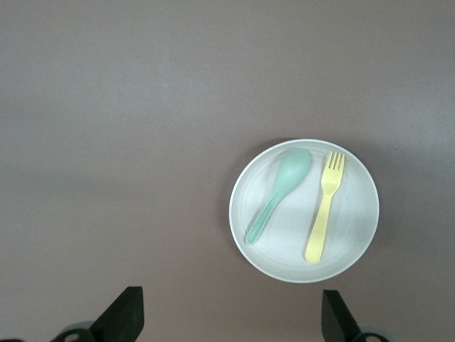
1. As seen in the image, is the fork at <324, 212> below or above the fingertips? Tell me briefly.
The fork at <324, 212> appears above the fingertips in the image.
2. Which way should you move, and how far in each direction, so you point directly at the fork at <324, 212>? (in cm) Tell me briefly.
You'd go 10.9 centimeters to the right and 1.1 centimeters up.
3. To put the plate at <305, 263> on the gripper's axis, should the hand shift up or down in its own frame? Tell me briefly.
Go down.
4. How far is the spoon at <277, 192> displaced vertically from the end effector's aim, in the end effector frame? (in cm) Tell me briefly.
Jog 4.0 centimeters up.
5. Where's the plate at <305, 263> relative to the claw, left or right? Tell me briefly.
Right, as far as I can tell.
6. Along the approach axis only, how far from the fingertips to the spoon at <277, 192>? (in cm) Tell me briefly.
Estimated 24.5 centimeters.
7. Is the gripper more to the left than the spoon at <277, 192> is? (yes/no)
yes
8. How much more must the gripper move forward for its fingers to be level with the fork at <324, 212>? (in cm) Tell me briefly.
25.5 centimeters along the approach axis.
